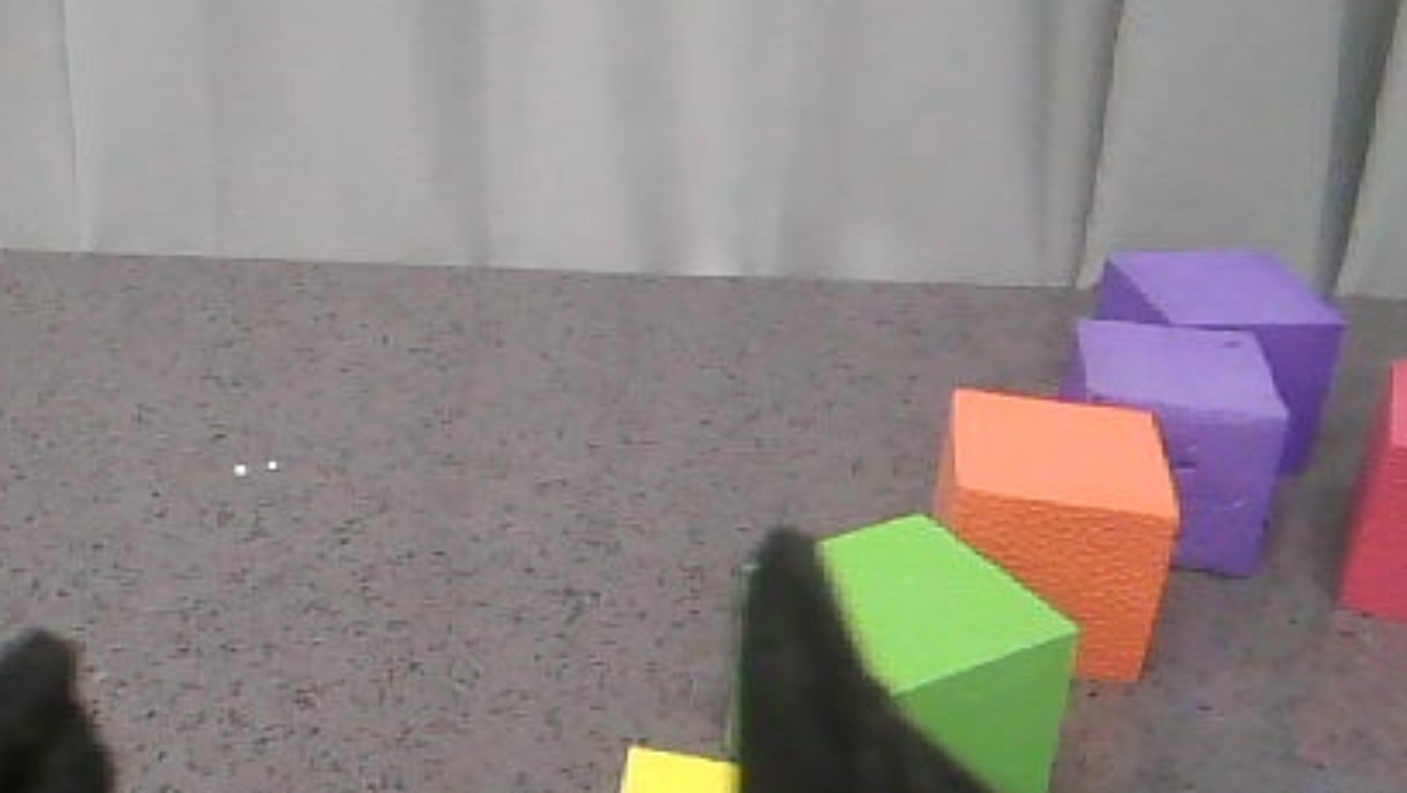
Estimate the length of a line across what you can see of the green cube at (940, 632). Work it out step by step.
True span ~ 7.4 cm
Edge pixels: (826, 543), (1062, 728)
Apparent span = sqrt((1062 - 826)**2 + (728 - 543)**2) = 300 px
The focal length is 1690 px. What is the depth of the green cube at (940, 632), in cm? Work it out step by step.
Distance from the camera = focal length * true span / apparent span = 1690 * 7.4 / 300 = 41.7 cm
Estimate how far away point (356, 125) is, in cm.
74.3
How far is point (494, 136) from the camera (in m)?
0.743
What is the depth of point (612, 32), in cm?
71.6
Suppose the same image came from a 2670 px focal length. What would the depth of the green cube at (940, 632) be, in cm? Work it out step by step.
Distance from the camera = focal length * true span / apparent span = 2670 * 7.4 / 300 = 65.9 cm
